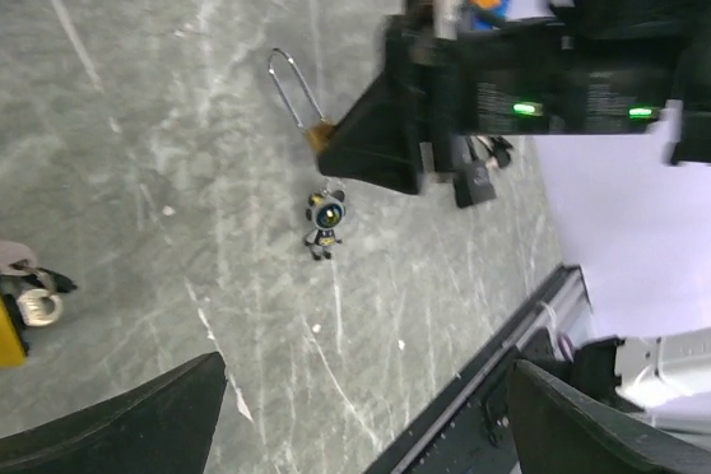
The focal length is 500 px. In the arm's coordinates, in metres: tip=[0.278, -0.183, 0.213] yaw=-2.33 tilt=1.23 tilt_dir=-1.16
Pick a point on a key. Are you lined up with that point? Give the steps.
Key: pixel (42, 306)
Going straight down, the gripper lands at: (113, 376)
Error right in the picture ≈ -0.044 m
Error up in the picture ≈ 0.033 m
Picture right, in the arm's axes = (cos(yaw), sin(yaw)) = (cos(-2.33), sin(-2.33)) = (-0.688, -0.725)
Picture up, in the arm's axes = (-sin(yaw), cos(yaw)) = (0.725, -0.688)
Move = error right · picture right + error up · picture up = -0.044 · (-0.688, -0.725) + 0.033 · (0.725, -0.688) = (0.054, 0.009) m
New position = tip + move = (0.278, -0.183) + (0.054, 0.009) = (0.332, -0.174) m
Distance to move = √(0.054² + 0.009²) = 0.055 m
Lined up (within 0.02 m)? 0.055 ≥ 0.02, so no
